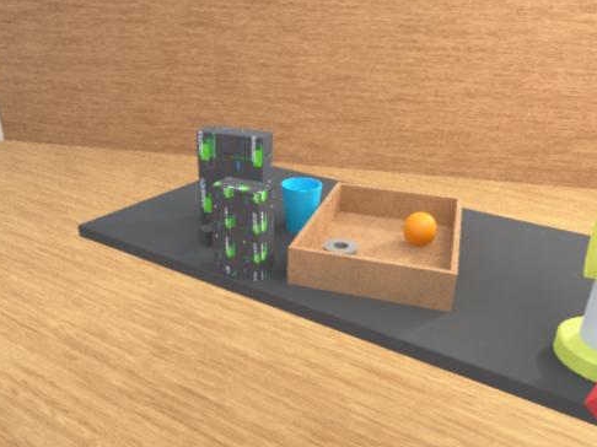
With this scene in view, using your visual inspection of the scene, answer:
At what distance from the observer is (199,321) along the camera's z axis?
2102 millimetres

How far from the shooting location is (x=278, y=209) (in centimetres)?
134.2

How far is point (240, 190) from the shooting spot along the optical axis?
0.941 meters

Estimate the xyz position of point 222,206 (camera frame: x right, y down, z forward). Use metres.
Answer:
(-0.138, -0.030, 0.968)

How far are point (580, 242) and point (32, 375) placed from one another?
5.625ft

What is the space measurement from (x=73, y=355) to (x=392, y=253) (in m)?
1.326

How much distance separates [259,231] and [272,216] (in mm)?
51

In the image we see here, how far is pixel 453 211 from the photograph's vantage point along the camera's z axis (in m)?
1.248

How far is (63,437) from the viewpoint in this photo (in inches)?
59.89

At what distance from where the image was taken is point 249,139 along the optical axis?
44.36 inches

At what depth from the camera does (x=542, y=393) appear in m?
0.737

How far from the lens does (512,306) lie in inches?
37.01

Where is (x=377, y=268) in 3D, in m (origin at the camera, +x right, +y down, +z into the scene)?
(0.139, 0.079, 0.926)

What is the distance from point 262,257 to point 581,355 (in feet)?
1.793

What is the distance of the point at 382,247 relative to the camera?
114.5 cm

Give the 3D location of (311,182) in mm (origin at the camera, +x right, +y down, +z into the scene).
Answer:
(29, -95, 1228)
